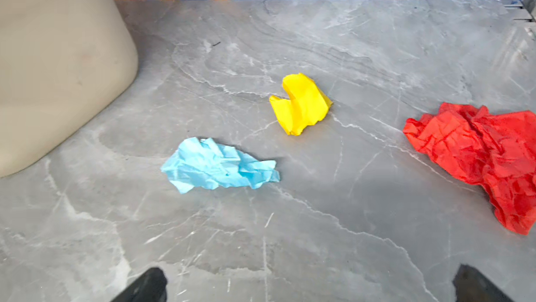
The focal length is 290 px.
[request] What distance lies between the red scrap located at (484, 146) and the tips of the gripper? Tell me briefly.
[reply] About 19.6 centimetres straight-line.
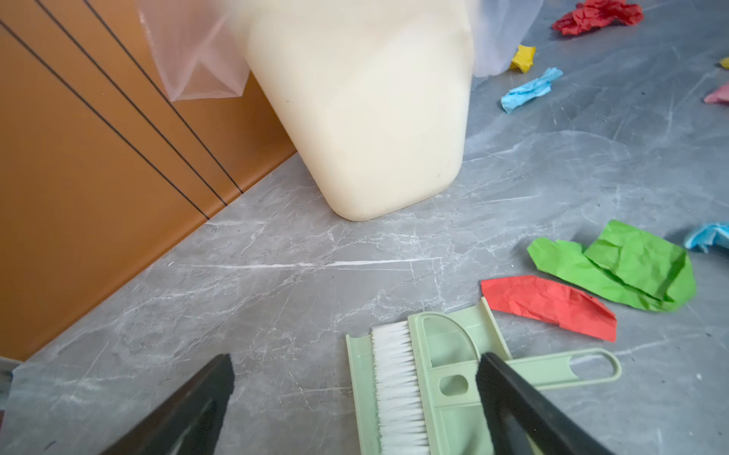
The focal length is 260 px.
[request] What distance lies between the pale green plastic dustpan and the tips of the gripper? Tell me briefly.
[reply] About 16.1 centimetres straight-line.
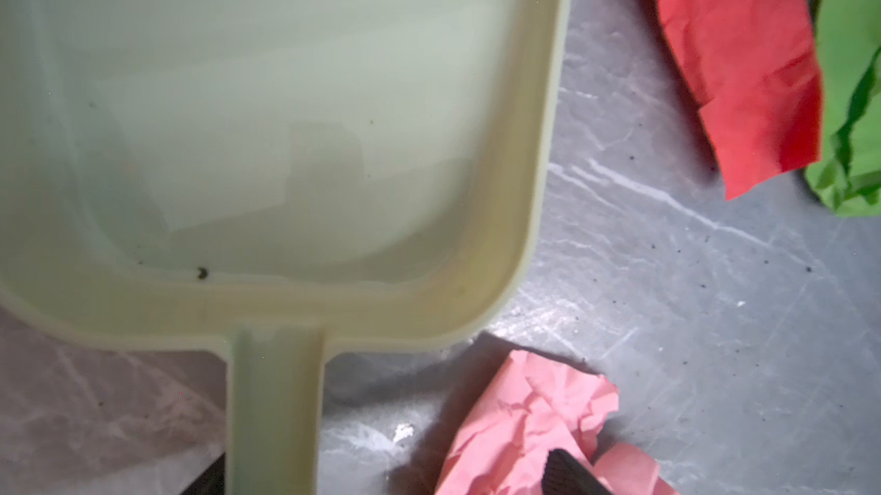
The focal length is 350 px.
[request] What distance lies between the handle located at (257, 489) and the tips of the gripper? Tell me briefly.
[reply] About 3.4 centimetres straight-line.
